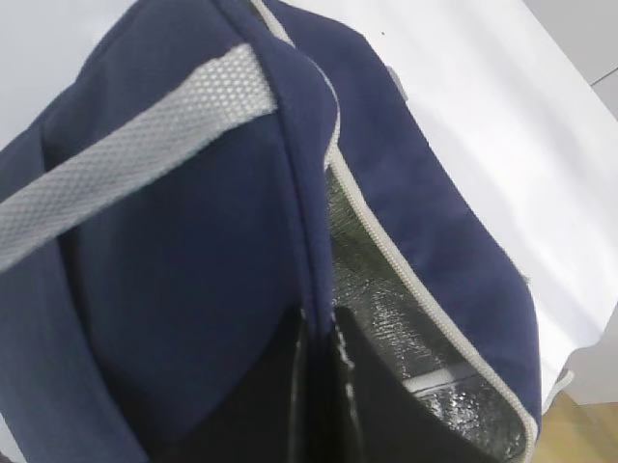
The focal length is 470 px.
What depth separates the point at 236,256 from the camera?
0.112 meters

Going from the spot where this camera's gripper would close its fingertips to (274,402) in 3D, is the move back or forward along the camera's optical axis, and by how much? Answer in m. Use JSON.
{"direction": "back", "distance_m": 0.045}

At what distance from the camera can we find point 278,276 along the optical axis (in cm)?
10.8

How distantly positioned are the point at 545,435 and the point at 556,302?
1.436m

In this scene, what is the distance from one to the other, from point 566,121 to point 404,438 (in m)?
0.754

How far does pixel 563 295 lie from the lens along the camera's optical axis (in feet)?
1.735

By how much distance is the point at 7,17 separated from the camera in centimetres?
34.8

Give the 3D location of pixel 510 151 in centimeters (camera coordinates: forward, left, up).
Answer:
(60.0, -25.3, 8.0)

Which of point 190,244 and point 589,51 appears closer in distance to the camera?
point 190,244

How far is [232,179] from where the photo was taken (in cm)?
10.6

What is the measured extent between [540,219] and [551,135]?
0.163 meters

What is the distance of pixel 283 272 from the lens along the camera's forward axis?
107 mm

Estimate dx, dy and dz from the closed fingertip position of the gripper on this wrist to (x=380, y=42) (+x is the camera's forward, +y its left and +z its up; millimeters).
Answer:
(440, -82, 235)

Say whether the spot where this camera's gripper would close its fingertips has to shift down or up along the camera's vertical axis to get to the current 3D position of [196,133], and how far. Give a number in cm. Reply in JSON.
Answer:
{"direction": "up", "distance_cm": 5.0}

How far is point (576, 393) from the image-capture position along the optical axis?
164.5 cm

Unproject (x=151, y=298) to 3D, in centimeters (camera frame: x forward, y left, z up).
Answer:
(12.4, 4.1, -2.1)

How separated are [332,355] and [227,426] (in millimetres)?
30

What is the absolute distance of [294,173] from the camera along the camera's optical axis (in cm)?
10.1

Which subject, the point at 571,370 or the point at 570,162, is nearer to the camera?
the point at 570,162

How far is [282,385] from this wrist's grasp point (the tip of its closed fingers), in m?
0.040

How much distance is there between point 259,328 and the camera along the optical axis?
0.113 meters

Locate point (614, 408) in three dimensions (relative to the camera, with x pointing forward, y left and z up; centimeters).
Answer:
(188.1, -120.3, -75.9)

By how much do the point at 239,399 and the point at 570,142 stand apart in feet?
2.392

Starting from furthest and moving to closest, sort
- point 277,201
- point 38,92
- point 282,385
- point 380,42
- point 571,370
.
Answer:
point 571,370, point 380,42, point 38,92, point 277,201, point 282,385

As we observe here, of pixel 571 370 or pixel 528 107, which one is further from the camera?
pixel 571 370

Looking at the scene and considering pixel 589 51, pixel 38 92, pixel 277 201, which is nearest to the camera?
pixel 277 201

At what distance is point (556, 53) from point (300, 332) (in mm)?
844
